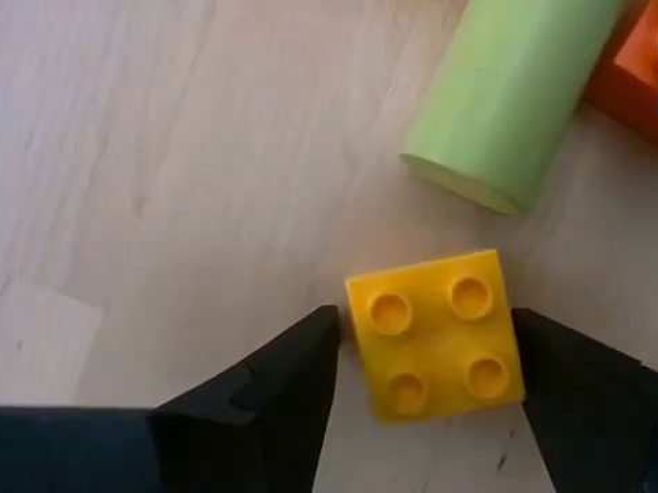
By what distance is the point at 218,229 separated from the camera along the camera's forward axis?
11.2 cm

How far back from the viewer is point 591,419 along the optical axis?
0.065 metres

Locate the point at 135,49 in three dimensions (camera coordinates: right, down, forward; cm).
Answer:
(-4.7, -4.8, 11.3)

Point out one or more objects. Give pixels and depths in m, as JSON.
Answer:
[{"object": "green roll", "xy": [509, 95], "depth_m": 0.082}, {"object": "small yellow brick", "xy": [436, 352], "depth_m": 0.087}, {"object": "wooden table", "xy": [132, 163], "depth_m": 0.114}]

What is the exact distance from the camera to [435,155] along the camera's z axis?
8.4 centimetres

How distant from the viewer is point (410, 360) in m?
0.087

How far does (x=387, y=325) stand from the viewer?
0.285ft

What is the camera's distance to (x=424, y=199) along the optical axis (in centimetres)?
10.7

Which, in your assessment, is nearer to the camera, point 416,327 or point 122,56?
point 416,327

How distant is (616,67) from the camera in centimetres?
8.3

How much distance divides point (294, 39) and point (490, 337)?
8.3 centimetres

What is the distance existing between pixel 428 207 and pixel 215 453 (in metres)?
0.077

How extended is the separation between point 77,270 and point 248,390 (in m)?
0.074

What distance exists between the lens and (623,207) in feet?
0.337

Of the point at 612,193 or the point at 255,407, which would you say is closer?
the point at 255,407

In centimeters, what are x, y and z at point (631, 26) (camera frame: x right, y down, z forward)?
(5.9, -4.3, 8.1)

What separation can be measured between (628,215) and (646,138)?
1.9cm
